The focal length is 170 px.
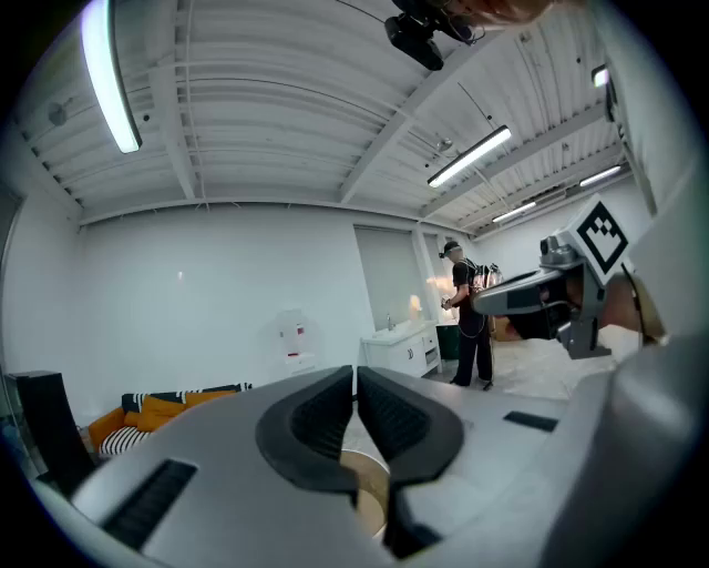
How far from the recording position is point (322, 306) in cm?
210.7

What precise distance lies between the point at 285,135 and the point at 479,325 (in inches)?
109.36

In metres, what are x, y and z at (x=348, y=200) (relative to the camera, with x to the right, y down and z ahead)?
(-0.097, -1.236, 2.322)

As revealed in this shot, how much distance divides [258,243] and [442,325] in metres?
2.930

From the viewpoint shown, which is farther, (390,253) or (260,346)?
(390,253)

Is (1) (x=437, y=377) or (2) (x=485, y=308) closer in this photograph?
(2) (x=485, y=308)

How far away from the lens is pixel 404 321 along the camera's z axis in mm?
2863

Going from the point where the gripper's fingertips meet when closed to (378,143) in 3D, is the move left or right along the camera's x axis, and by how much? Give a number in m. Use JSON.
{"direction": "right", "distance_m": 0.250}

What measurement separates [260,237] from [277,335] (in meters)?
1.217

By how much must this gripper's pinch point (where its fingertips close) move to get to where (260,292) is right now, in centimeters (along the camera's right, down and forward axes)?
(-109.6, 4.5, 167.9)

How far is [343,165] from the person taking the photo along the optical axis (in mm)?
1895

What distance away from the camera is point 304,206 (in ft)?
7.520

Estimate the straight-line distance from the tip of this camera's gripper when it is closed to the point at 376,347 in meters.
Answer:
2.080

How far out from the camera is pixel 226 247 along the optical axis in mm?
1685

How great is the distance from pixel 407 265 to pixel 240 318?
290.9 centimetres

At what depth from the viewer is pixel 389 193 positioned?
265.6 centimetres

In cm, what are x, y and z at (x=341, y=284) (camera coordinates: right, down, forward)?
(-18.3, 1.0, 230.4)

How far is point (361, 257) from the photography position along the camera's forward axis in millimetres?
2716

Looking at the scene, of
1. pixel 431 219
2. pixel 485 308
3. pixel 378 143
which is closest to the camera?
pixel 485 308

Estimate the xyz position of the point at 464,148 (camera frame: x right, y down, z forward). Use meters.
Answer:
(1.449, -1.795, 1.612)

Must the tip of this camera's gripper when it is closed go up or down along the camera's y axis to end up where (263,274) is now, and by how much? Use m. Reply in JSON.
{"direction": "up", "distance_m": 0.163}

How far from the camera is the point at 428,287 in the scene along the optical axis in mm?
3343

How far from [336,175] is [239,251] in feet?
5.195

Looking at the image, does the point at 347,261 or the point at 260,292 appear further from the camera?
the point at 347,261

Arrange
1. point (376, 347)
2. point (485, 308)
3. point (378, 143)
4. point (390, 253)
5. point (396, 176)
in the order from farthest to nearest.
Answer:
1. point (390, 253)
2. point (396, 176)
3. point (376, 347)
4. point (378, 143)
5. point (485, 308)

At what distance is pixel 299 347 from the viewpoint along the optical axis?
161.6 cm

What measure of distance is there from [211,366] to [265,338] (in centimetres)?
68.5
